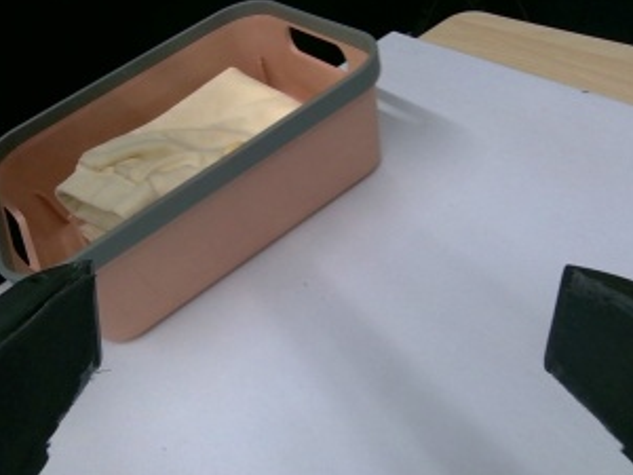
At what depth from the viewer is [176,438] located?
25.0cm

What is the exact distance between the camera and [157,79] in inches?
15.37

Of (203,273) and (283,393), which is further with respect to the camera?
(203,273)

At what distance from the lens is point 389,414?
0.23 m

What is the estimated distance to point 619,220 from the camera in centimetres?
27.7

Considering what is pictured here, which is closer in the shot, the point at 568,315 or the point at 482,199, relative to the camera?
the point at 568,315

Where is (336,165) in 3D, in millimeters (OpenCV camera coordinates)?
(13, -49, 317)

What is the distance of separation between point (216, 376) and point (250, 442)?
46mm

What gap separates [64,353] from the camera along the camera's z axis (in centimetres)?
7.0

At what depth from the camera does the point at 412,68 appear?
0.43 metres

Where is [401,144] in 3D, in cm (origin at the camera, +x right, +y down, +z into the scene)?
(6.6, -7.2, 36.5)

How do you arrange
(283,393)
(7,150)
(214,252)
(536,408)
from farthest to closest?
(7,150), (214,252), (283,393), (536,408)

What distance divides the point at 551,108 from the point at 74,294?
36.2cm

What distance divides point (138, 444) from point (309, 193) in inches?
7.40

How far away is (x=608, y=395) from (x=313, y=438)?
182 mm

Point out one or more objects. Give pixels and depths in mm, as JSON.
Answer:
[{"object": "whole basket", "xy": [252, 193], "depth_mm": 282}, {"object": "cloth", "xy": [171, 146], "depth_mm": 328}]

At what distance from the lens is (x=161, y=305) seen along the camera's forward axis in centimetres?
29.0

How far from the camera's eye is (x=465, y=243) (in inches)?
11.47
